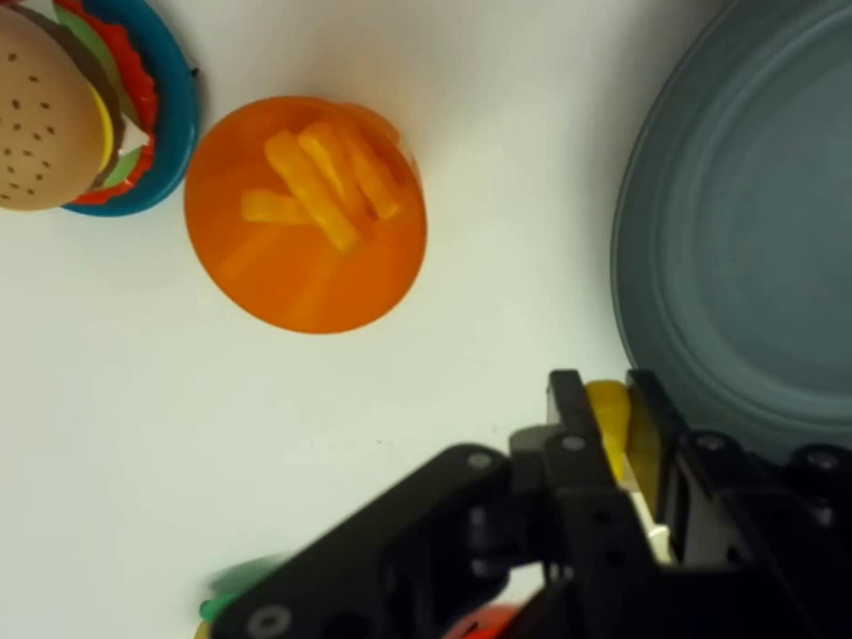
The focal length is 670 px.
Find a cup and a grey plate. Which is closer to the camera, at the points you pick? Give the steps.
Cup: pixel (255, 282), depth ≈ 23.7 cm
Grey plate: pixel (837, 217), depth ≈ 28.8 cm
Comparison: 23.7 < 28.8
Answer: cup
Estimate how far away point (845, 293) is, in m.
0.304
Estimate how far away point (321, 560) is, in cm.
9.5
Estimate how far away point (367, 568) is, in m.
0.093
